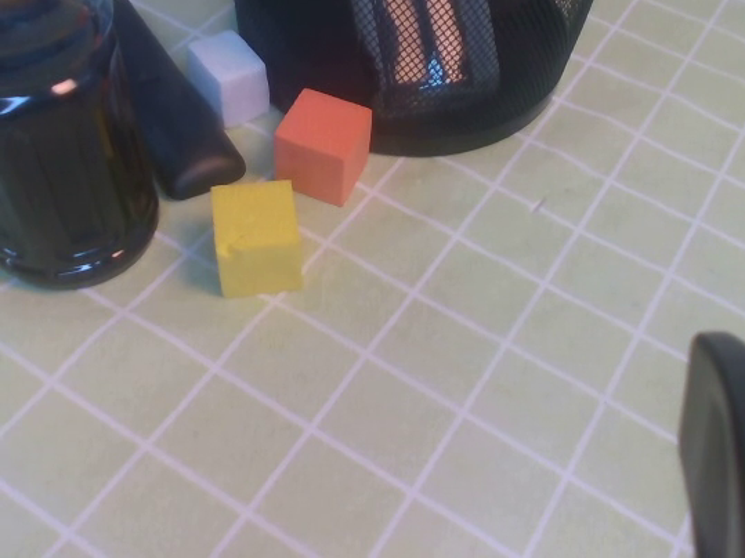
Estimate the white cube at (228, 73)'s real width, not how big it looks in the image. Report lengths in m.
Roughly 0.035 m.

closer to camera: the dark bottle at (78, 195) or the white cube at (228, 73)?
The dark bottle.

